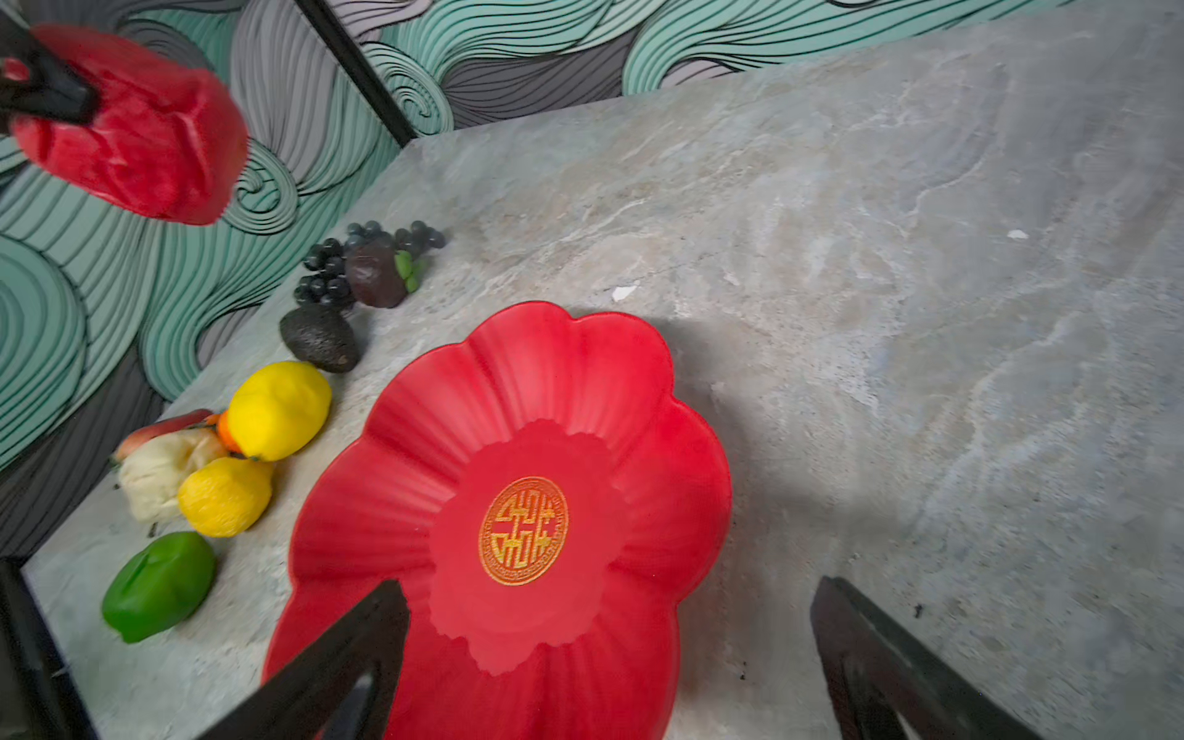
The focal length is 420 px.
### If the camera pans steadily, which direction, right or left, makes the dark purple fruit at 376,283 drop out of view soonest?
right

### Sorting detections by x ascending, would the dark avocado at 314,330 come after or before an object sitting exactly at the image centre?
before

